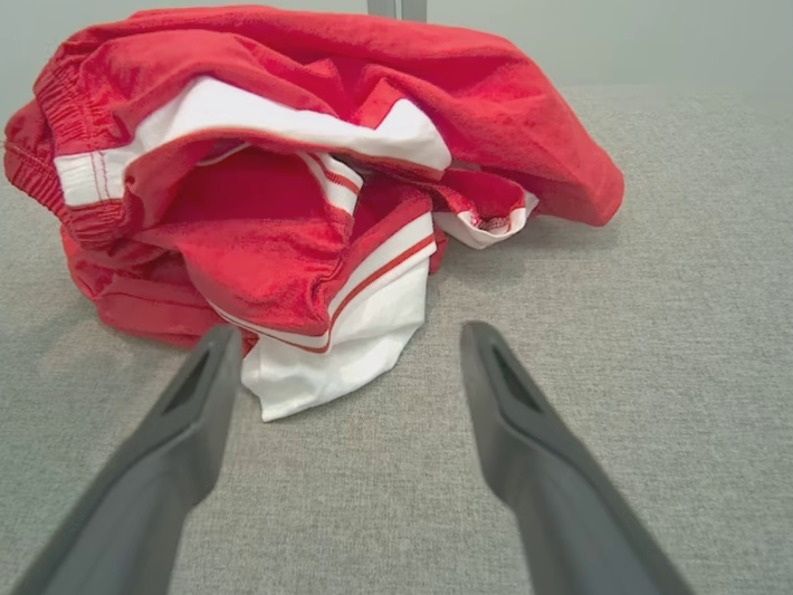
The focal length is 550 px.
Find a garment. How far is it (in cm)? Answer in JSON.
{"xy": [258, 149], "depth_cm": 22.5}
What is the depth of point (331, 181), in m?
0.216
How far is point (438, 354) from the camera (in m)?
0.251
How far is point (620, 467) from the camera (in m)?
0.209
